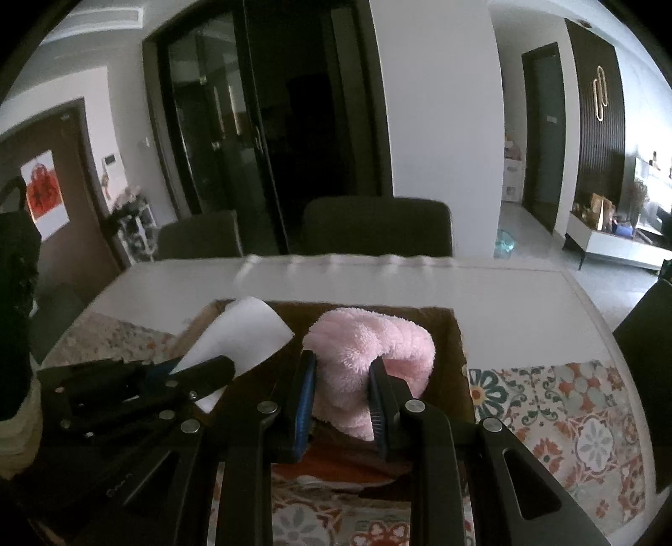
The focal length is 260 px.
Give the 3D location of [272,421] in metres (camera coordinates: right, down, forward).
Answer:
(-0.022, 0.042, 0.073)

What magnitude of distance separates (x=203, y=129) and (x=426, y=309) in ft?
6.103

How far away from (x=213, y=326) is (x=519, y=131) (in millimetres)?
3787

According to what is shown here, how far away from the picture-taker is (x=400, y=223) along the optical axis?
0.562m

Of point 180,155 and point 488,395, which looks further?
point 180,155

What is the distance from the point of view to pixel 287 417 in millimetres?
75

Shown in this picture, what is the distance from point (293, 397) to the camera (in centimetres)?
8.5

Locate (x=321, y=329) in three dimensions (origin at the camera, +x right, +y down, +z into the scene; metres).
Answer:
(-0.009, 0.019, 0.124)

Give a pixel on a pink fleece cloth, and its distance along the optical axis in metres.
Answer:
(378,340), 0.113 metres

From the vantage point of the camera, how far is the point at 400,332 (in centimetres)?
12.7

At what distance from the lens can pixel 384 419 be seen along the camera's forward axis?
7.5 centimetres

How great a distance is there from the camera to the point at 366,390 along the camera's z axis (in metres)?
0.103

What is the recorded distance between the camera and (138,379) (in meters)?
0.106

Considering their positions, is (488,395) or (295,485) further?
(488,395)

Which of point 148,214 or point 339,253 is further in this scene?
point 148,214

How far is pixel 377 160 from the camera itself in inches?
48.24

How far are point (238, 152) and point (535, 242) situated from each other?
2622mm

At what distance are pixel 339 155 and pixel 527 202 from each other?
9.165ft
